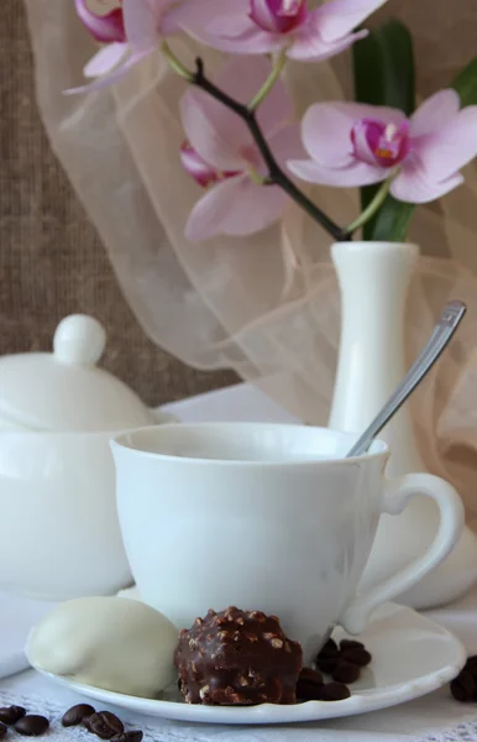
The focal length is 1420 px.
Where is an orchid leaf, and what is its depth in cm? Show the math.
Pixel: (393, 92)
Opposite edges: (386, 22), (388, 240)
Apparent size = sqrt((388 - 386)**2 + (240 - 22)**2) = 218 px
Physical size ~ 9.3 cm
Depth = focal length * physical size / apparent size = 1420 * 9.3 / 218 = 60.6 cm
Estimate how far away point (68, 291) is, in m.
0.751
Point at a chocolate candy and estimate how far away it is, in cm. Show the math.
Pixel: (237, 660)
Opposite edges: (174, 656), (300, 664)
Apparent size = sqrt((300 - 174)**2 + (664 - 656)**2) = 126 px
Physical size ~ 3.6 cm
Depth = focal length * physical size / apparent size = 1420 * 3.6 / 126 = 40.6 cm
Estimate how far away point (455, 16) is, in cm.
66.2
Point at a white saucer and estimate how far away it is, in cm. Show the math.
Pixel: (379, 685)
Opposite edges: (46, 674), (465, 652)
Apparent size = sqrt((465 - 46)**2 + (674 - 652)**2) = 420 px
Physical size ~ 13.0 cm
Depth = focal length * physical size / apparent size = 1420 * 13.0 / 420 = 44.0 cm
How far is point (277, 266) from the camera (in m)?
0.663
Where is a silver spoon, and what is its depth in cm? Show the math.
Pixel: (414, 374)
Opposite edges: (349, 458), (464, 304)
Apparent size = sqrt((464 - 349)**2 + (458 - 304)**2) = 192 px
Physical size ~ 6.7 cm
Depth = focal length * physical size / apparent size = 1420 * 6.7 / 192 = 49.6 cm
